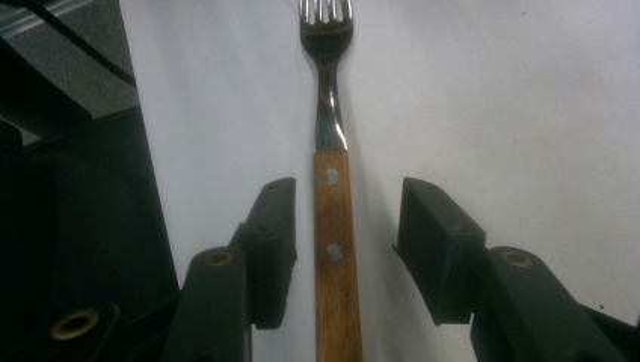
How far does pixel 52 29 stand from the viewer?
106.6 centimetres

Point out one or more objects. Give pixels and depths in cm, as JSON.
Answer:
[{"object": "fork", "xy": [334, 227], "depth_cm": 11.6}]

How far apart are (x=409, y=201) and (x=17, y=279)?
0.187 m

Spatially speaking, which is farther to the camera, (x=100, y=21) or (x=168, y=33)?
(x=100, y=21)

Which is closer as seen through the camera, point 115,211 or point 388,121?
point 388,121

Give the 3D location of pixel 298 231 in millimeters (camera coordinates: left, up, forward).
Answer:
(8, -20, 130)

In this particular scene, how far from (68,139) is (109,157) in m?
0.064

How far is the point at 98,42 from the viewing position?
1003 mm

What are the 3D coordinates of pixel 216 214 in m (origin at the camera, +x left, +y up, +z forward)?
(0.042, -0.014, 0.135)

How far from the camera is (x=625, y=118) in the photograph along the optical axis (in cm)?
12.4

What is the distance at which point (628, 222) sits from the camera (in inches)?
4.57

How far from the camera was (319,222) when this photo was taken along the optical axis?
0.117 metres

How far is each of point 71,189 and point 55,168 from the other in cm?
2.3

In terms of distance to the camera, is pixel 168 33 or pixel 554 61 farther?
pixel 168 33

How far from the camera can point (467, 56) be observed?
13.7cm

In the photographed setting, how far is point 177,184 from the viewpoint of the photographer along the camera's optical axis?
0.462 ft

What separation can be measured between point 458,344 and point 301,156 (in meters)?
0.091

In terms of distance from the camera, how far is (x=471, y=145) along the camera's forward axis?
12.9 centimetres
